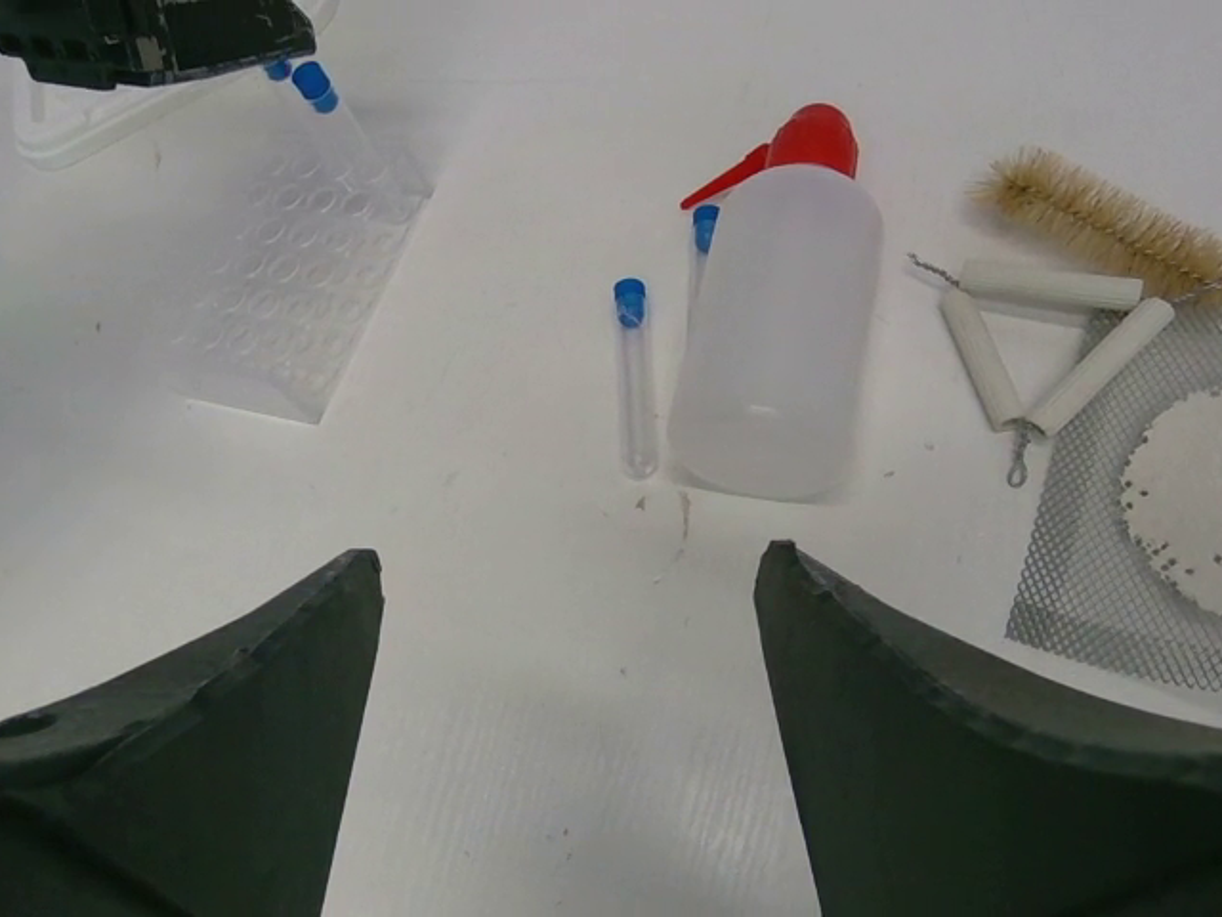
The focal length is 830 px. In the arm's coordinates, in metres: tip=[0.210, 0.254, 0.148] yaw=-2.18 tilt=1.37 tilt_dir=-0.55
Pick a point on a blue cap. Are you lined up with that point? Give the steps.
Blue cap: pixel (627, 291)
Spot straight below the gripper: (688, 708)
Offset right in the picture ≈ -0.012 m
Offset up in the picture ≈ 0.160 m
Picture right, in the arm's axes = (cos(yaw), sin(yaw)) = (cos(-2.18), sin(-2.18)) = (-0.572, -0.820)
Picture up, in the arm's axes = (-sin(yaw), cos(yaw)) = (0.820, -0.572)
Move = offset right · picture right + offset up · picture up = -0.012 · (-0.572, -0.820) + 0.160 · (0.820, -0.572) = (0.138, -0.082) m
Target = tip + move = (0.210, 0.254) + (0.138, -0.082) = (0.348, 0.172) m
Length of the move = √(0.138² + (-0.082)²) = 0.161 m
Lined up (within 0.02 m)? 0.161 ≥ 0.02, so no
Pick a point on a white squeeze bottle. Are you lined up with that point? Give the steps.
White squeeze bottle: pixel (768, 383)
Spot straight below the gripper: (688, 708)
Offset right in the picture ≈ 0.038 m
Offset up in the picture ≈ 0.084 m
Picture right, in the arm's axes = (cos(yaw), sin(yaw)) = (cos(-2.18), sin(-2.18)) = (-0.572, -0.820)
Picture up, in the arm's axes = (-sin(yaw), cos(yaw)) = (0.820, -0.572)
Move = offset right · picture right + offset up · picture up = 0.038 · (-0.572, -0.820) + 0.084 · (0.820, -0.572) = (0.047, -0.079) m
Target = tip + move = (0.210, 0.254) + (0.047, -0.079) = (0.257, 0.175) m
Length of the move = √(0.047² + (-0.079)²) = 0.092 m
Lined up (within 0.02 m)? 0.092 ≥ 0.02, so no
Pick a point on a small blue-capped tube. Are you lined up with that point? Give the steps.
Small blue-capped tube: pixel (638, 425)
Spot straight below the gripper: (688, 708)
Offset right in the picture ≈ -0.012 m
Offset up in the picture ≈ 0.105 m
Picture right, in the arm's axes = (cos(yaw), sin(yaw)) = (cos(-2.18), sin(-2.18)) = (-0.572, -0.820)
Picture up, in the arm's axes = (-sin(yaw), cos(yaw)) = (0.820, -0.572)
Move = offset right · picture right + offset up · picture up = -0.012 · (-0.572, -0.820) + 0.105 · (0.820, -0.572) = (0.093, -0.050) m
Target = tip + move = (0.210, 0.254) + (0.093, -0.050) = (0.303, 0.204) m
Length of the move = √(0.093² + (-0.050)²) = 0.106 m
Lined up (within 0.02 m)? 0.106 ≥ 0.02, so no
